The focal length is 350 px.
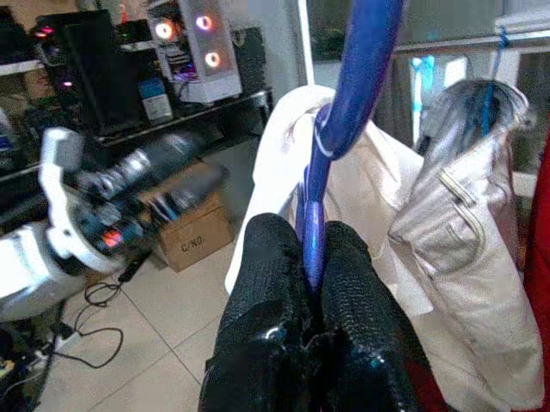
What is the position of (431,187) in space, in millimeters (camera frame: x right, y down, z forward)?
(187, -18, 414)

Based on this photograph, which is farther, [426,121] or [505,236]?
[426,121]

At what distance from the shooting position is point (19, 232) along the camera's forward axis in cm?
23.4

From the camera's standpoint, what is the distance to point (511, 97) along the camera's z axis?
1.406 feet

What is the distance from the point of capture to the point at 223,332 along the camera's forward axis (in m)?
0.062

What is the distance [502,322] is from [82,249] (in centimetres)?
45.0

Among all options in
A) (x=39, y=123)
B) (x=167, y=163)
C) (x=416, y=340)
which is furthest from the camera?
(x=39, y=123)

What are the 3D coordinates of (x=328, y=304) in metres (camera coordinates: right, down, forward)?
(0.010, 0.019, 0.063)

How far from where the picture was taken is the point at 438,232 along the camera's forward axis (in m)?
0.416

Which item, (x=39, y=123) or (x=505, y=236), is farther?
(x=39, y=123)

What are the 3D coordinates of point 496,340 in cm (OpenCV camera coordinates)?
(27.0, 17.0, 42.2)

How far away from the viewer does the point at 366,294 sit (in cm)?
6.3

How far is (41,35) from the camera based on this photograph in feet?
3.939

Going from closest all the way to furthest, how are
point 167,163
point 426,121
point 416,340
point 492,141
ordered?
point 416,340, point 167,163, point 492,141, point 426,121

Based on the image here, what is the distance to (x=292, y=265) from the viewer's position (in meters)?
0.070

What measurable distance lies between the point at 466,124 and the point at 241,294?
55.3cm

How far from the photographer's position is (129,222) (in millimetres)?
234

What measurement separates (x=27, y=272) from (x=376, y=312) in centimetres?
24.8

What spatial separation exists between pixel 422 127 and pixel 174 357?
1003mm

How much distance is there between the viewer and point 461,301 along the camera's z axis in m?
0.429

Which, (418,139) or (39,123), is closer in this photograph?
(418,139)

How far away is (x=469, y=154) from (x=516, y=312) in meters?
0.191
